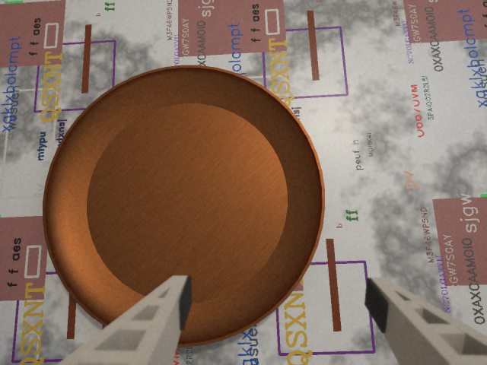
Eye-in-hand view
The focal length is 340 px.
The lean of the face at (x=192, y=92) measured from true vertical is 68 deg.
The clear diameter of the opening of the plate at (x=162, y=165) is 19 cm.
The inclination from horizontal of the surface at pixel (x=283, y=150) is 21 deg.
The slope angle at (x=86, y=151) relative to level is 24 deg.
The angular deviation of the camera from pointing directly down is 11 deg.
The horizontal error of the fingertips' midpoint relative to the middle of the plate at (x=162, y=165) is 8 cm.
